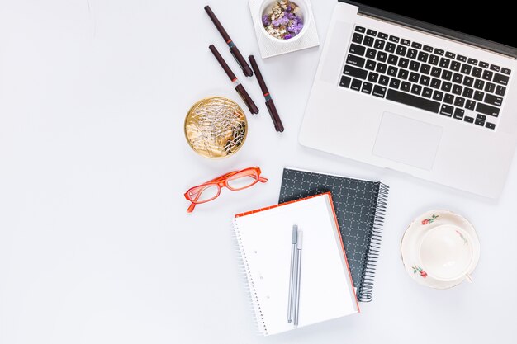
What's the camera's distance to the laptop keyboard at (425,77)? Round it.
~126 centimeters.
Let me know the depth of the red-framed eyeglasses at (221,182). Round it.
~129 centimeters.
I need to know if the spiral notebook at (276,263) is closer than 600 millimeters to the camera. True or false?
False.
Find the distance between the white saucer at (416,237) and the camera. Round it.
~127 centimeters.
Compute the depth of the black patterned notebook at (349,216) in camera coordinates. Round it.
~130 centimeters.
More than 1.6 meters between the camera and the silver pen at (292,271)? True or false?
False.
